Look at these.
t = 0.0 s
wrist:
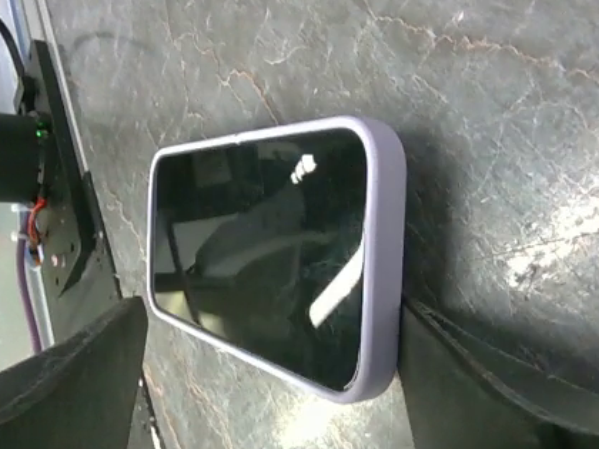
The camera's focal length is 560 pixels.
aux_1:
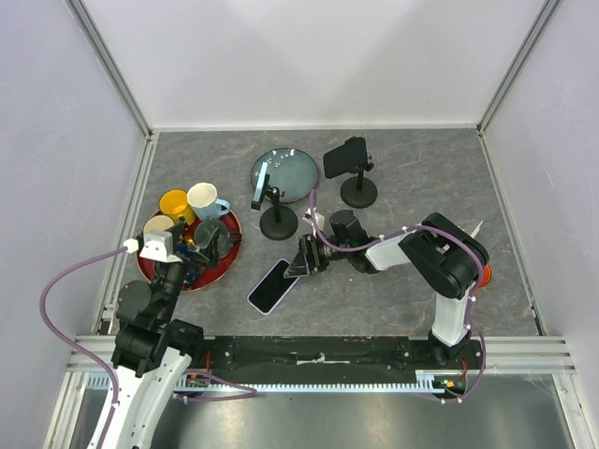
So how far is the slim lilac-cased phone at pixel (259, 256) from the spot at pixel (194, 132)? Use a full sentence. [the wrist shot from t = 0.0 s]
Measured point to point, the slim lilac-cased phone at pixel (259, 256) and the spot at pixel (194, 132) are 9.1 cm apart.

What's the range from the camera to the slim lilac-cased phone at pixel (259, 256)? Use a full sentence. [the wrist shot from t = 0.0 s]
Seen from the camera, the slim lilac-cased phone at pixel (259, 256) lies at a depth of 17.8 cm.

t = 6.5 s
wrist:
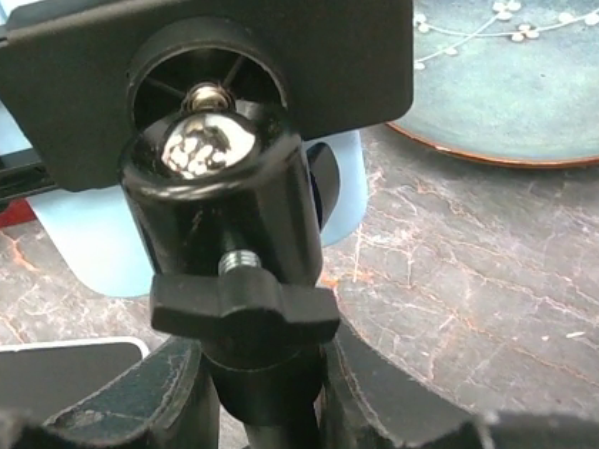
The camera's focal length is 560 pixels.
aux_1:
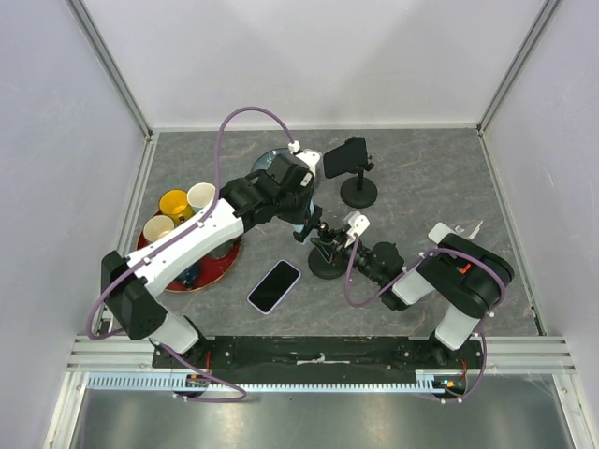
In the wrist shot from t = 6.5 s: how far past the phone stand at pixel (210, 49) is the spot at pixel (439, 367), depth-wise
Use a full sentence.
The spot at pixel (439, 367) sits deeper in the scene than the phone stand at pixel (210, 49), by 16.2 cm.

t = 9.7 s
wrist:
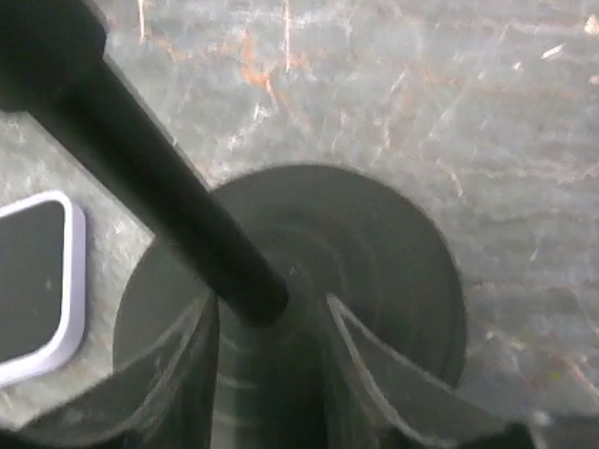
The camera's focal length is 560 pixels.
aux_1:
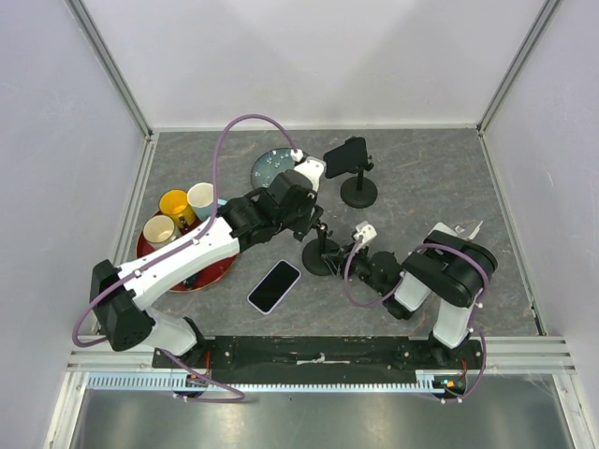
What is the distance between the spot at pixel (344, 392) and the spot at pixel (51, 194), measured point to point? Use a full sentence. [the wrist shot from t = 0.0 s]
The actual distance between the spot at pixel (344, 392) and the spot at pixel (51, 194) is close to 30.1 cm.

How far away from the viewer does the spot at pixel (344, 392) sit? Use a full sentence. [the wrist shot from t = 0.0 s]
The camera is separated from the spot at pixel (344, 392) by 14.3 cm.

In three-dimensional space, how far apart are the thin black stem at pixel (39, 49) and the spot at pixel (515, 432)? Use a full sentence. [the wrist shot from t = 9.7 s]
In the real scene, the thin black stem at pixel (39, 49) and the spot at pixel (515, 432) are separated by 6.6 cm, point to point.

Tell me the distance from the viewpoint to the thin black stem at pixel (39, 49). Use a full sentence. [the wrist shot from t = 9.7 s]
Looking through the camera, the thin black stem at pixel (39, 49) is about 6.7 cm away.

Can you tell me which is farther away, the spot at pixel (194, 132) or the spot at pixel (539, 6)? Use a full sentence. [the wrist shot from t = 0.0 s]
Checking the spot at pixel (194, 132) against the spot at pixel (539, 6), the farther from the camera turns out to be the spot at pixel (194, 132).

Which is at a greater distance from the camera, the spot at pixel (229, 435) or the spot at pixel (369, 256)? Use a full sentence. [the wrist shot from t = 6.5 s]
Looking at the spot at pixel (229, 435) and the spot at pixel (369, 256), the one further back is the spot at pixel (369, 256).

